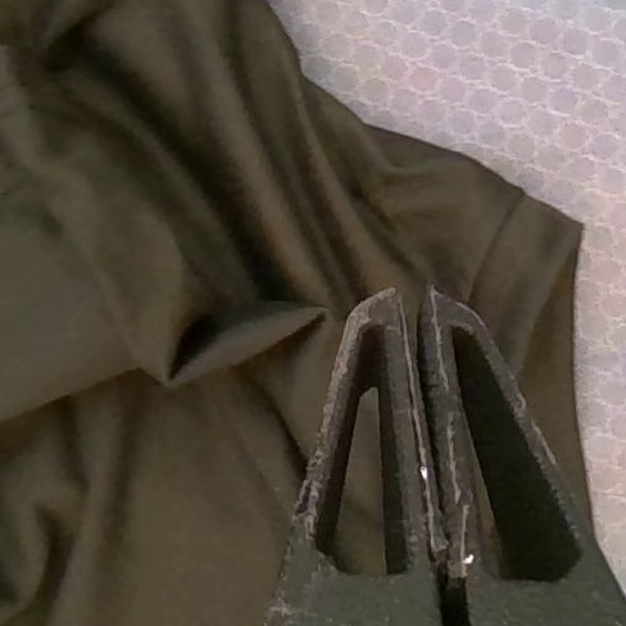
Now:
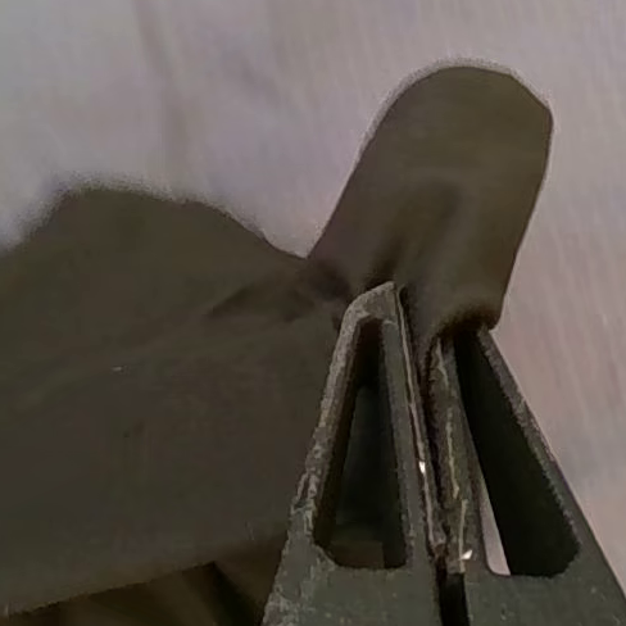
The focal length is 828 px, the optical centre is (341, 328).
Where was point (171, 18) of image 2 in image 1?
out of view
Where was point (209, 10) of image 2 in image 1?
out of view
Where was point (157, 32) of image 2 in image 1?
out of view
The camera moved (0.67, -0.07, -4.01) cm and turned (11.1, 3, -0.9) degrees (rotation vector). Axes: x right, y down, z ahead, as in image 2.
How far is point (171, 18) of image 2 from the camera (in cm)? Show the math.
Same point in image 1: out of view, so can't triangulate
Depth ≈ 28.1 cm
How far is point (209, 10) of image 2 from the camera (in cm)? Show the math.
Same point in image 1: out of view, so can't triangulate
Depth ≈ 28.0 cm
